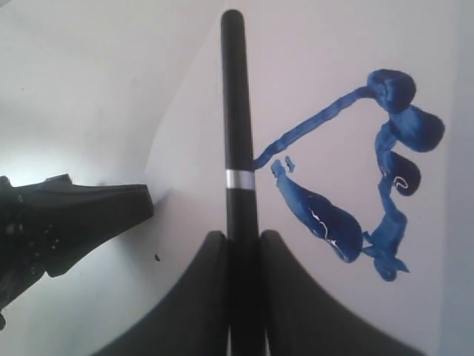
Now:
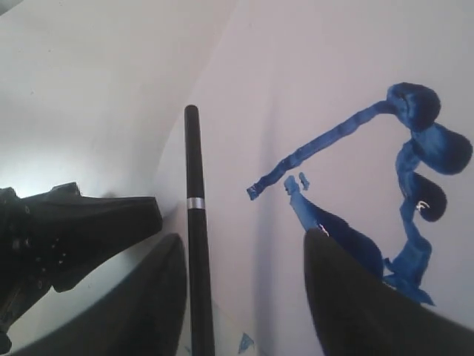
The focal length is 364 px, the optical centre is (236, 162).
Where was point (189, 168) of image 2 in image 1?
moved
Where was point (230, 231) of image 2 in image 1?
[220, 215]
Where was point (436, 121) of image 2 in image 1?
[412, 103]
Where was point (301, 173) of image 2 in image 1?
[286, 157]
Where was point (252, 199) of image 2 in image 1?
hidden
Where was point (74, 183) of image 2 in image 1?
[66, 175]
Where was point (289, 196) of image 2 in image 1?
[276, 179]
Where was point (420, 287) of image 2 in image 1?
[396, 256]
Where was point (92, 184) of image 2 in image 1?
[85, 175]
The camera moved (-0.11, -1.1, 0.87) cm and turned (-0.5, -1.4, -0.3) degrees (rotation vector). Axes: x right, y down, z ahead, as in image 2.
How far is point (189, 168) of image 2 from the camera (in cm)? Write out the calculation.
Match in image 1: it moved, so can't triangulate
Depth ~ 19.9 cm
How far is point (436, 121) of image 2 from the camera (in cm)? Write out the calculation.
Match in image 1: (412, 103)
Lens distortion: small
Corrected for the turn = (412, 103) rotated by (0.5, 1.4, 0.3) degrees = (424, 100)
Parallax in y = 100 - 121 = -21 px
Pixels from centre = 100 - 162 = -62 px
Depth = (focal length * move down - pixels from centre * move ahead) / parallax = (364 * (-1.1) - (-62) * 0.87) / (-21) = (-400.4 - (-53.94)) / (-21) = -346.46 / (-21) = 16.5 cm
